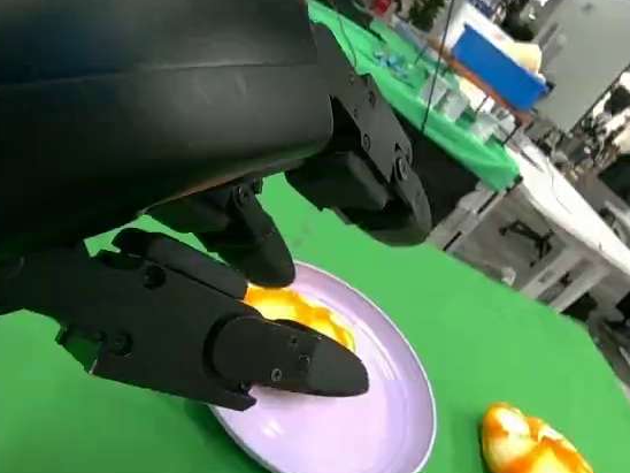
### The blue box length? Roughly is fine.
around 23 cm

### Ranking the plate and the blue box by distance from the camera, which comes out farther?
the blue box

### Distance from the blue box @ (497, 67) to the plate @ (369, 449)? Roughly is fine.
around 99 cm

